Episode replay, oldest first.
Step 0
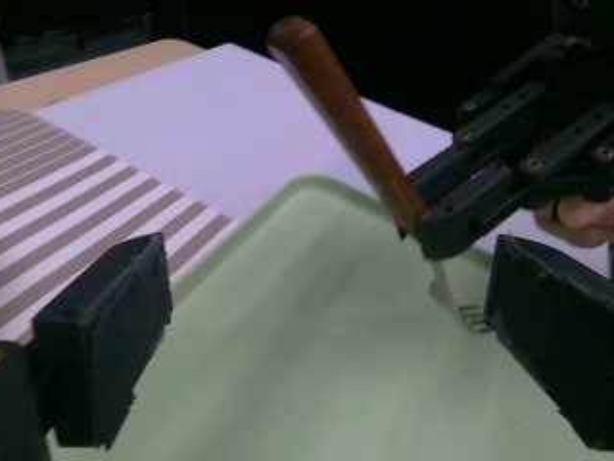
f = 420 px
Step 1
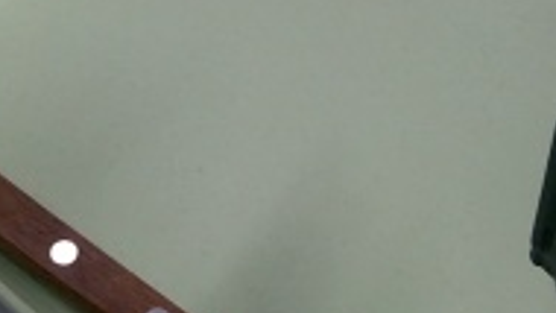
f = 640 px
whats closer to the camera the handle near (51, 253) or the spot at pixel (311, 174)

Looks like the handle near (51, 253).

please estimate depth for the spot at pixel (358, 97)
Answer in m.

Somewhere near 0.215m.

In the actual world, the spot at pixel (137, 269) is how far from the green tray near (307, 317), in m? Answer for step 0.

I'd say 0.188m.

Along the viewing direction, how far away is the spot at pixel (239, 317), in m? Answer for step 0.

Looks like 0.248m.

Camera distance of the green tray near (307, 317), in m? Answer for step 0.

That's 0.260m.

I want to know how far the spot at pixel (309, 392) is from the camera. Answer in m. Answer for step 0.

Roughly 0.225m.

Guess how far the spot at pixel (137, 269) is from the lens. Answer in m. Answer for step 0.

It's roughly 0.081m from the lens.

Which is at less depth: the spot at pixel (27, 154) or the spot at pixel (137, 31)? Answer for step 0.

The spot at pixel (27, 154) is closest.

